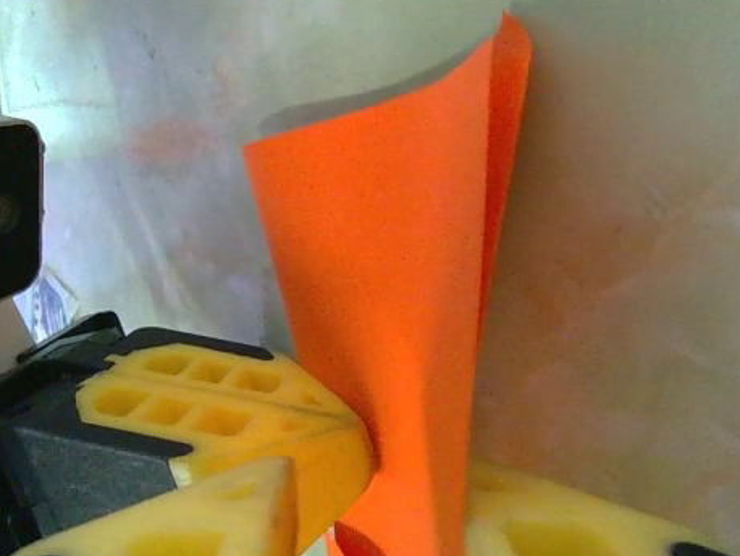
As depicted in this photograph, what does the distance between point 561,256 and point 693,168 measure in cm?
2.3

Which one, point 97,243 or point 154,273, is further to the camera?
point 97,243

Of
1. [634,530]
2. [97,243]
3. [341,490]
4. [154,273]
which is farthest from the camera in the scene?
[97,243]

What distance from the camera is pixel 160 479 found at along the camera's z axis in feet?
0.39

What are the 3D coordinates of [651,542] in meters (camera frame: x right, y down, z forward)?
(0.029, 0.027, 0.067)

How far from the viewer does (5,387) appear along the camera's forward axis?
0.14 m

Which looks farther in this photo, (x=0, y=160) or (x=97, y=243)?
(x=97, y=243)

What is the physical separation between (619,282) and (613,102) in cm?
2.4

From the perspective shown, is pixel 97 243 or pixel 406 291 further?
pixel 97 243

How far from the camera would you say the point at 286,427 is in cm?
13.1

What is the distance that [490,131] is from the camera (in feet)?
0.30

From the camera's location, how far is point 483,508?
7.5 centimetres

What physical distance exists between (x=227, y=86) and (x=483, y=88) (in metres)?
0.09

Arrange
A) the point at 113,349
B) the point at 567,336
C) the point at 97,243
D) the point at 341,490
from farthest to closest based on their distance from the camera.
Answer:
the point at 97,243
the point at 113,349
the point at 341,490
the point at 567,336

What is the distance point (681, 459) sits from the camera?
8.5 cm

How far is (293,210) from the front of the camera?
136mm

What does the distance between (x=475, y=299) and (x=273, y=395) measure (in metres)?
0.06

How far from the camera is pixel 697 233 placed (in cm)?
7.5

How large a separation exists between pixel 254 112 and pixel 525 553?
0.380ft

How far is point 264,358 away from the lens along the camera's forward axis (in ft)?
0.52

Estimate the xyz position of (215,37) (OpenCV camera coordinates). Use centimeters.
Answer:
(-4.0, -6.3, 15.9)

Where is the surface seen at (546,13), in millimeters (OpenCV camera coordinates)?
(24, -35, 83)

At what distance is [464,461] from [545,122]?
0.05 m
